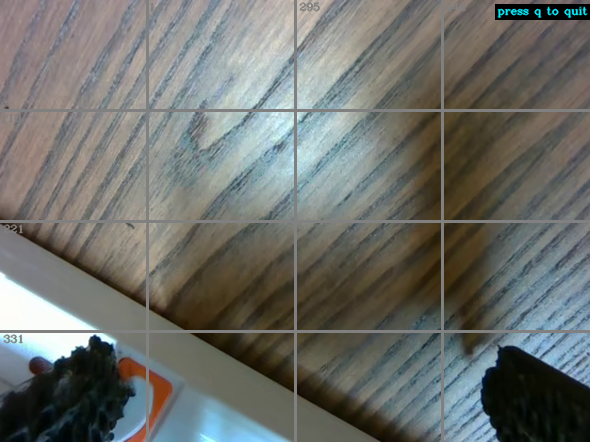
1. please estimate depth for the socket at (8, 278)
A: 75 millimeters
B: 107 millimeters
B
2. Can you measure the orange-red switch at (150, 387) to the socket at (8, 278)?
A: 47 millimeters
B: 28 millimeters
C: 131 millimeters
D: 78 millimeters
A
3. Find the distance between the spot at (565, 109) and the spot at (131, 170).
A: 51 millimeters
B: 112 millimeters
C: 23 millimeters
B
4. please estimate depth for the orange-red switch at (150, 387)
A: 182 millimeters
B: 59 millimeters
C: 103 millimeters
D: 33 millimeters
C
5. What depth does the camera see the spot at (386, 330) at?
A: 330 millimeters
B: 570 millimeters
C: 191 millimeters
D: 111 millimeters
D
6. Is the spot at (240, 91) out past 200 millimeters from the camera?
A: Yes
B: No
B
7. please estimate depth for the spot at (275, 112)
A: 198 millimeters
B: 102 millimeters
B
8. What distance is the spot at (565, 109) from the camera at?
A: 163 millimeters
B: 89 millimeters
B
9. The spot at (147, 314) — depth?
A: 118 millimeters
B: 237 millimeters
A
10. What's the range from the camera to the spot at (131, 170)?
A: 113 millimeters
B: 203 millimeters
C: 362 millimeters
A
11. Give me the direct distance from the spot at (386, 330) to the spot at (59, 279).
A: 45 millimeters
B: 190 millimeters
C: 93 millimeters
C
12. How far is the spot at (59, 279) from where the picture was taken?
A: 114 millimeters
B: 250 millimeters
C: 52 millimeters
A
